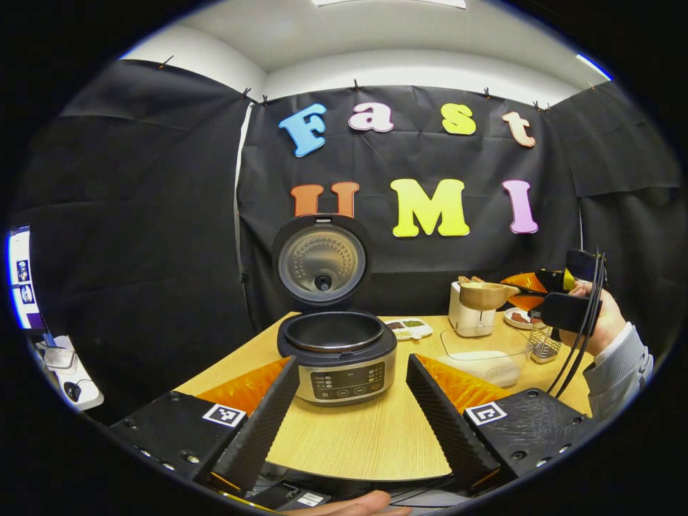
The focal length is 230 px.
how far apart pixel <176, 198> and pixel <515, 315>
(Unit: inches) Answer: 54.4
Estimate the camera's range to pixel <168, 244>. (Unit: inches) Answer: 27.8
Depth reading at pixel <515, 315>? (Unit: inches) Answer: 24.3
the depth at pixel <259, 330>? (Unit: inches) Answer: 42.2
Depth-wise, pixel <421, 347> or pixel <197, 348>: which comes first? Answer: pixel <421, 347>
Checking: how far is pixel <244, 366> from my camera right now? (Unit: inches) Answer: 18.7
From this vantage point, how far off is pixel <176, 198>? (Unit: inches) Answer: 28.3
